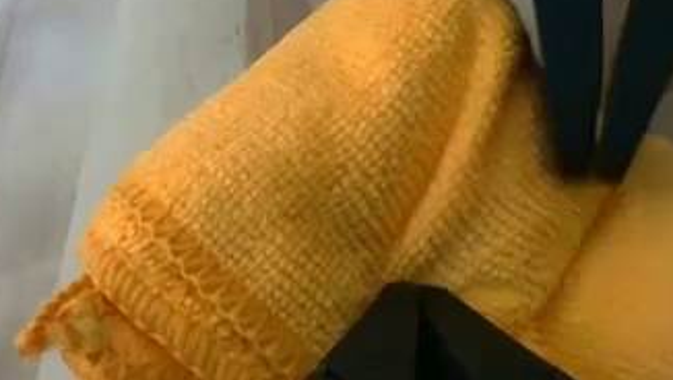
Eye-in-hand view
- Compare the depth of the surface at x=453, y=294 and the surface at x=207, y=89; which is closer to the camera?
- The surface at x=453, y=294
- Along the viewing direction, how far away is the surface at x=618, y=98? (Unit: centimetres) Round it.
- 10 cm
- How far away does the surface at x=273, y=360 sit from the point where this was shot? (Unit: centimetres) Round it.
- 10 cm
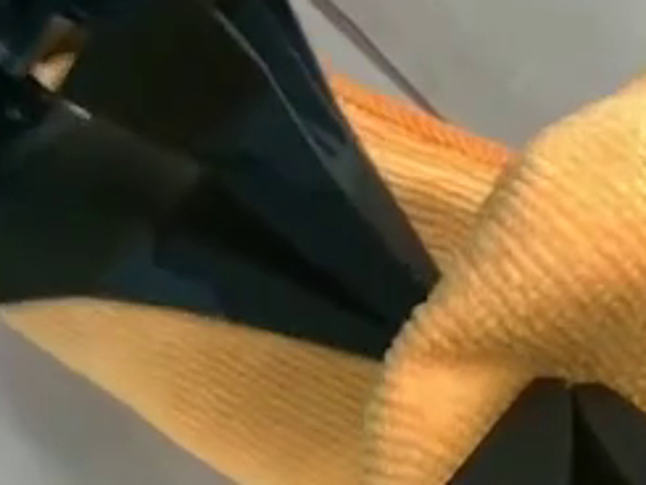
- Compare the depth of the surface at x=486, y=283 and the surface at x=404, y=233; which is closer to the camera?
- The surface at x=486, y=283
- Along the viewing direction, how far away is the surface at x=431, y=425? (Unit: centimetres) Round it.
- 10 cm
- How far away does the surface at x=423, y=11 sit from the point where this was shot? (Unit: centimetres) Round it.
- 20 cm
